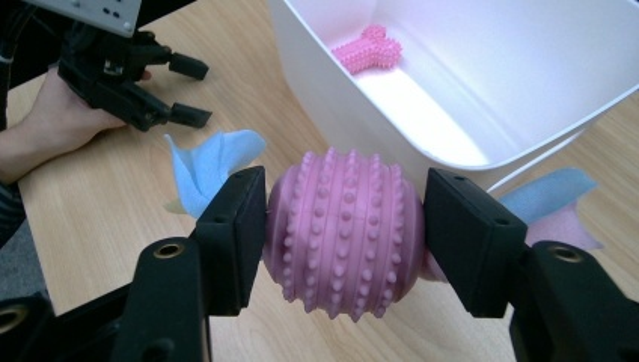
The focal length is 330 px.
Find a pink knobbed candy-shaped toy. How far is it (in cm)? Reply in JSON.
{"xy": [344, 245], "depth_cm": 9.0}
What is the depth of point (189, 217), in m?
0.317
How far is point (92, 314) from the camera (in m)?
0.065
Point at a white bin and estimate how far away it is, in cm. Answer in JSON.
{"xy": [516, 68], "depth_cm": 29.1}
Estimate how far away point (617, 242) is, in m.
0.282
